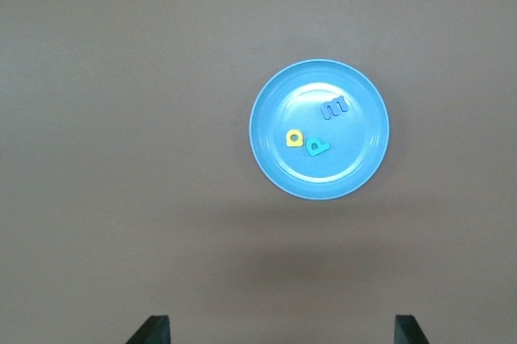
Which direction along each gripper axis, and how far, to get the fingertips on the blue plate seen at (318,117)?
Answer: 0.026 meters to the right, 0.118 meters up and 0.400 meters forward
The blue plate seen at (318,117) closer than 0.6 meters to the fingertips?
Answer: Yes
